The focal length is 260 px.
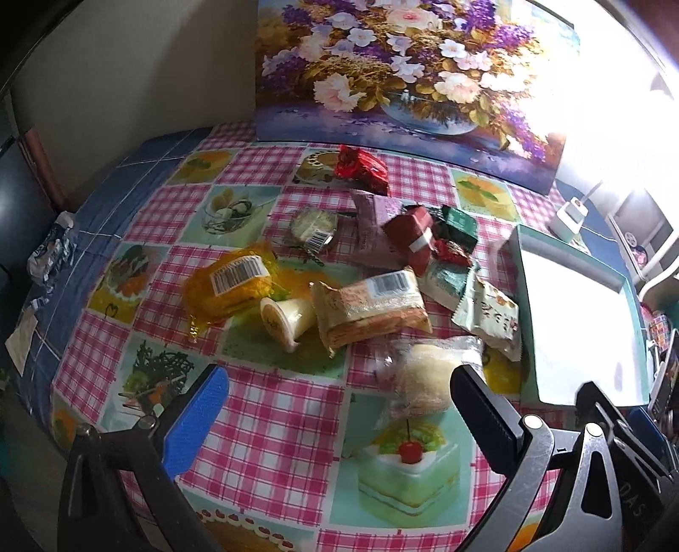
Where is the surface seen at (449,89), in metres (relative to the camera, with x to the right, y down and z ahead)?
(0.180, -0.328, 0.300)

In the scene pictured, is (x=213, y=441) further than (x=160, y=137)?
No

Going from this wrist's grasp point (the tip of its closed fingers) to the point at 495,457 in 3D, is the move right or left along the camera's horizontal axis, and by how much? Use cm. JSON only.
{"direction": "right", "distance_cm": 5.2}

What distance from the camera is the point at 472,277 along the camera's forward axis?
0.236 metres

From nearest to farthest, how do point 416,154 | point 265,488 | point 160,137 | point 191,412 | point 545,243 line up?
point 191,412
point 265,488
point 545,243
point 416,154
point 160,137

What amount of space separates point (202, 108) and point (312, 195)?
1.480 feet

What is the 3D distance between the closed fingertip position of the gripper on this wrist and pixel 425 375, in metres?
0.081

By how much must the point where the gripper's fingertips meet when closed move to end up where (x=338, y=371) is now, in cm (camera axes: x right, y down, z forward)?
(0.0, 3.3, 8.4)

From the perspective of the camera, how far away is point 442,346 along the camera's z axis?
192 millimetres

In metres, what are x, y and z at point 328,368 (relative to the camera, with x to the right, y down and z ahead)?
(-0.008, 0.065, 0.215)

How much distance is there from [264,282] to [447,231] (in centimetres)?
19.0

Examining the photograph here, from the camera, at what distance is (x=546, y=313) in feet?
0.787

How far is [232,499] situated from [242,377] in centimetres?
11.2

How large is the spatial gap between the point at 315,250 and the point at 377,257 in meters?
0.063

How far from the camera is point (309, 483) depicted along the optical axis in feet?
0.529

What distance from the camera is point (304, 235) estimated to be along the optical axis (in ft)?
0.874

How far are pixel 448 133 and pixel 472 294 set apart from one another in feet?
1.001

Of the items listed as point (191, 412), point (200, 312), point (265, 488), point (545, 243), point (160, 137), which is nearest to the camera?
point (191, 412)

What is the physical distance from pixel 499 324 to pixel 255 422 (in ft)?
0.772

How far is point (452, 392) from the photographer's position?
0.337 ft

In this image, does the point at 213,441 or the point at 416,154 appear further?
the point at 416,154

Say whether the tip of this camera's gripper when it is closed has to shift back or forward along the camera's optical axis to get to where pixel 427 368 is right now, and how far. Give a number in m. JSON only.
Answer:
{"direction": "forward", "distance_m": 0.047}

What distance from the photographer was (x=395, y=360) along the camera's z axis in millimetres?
197

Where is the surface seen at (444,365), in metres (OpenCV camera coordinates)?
(0.080, 0.055, 0.179)

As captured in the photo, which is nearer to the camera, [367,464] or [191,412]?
[191,412]

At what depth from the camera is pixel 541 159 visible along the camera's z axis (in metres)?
0.329

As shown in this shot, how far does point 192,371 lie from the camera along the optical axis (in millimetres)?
207
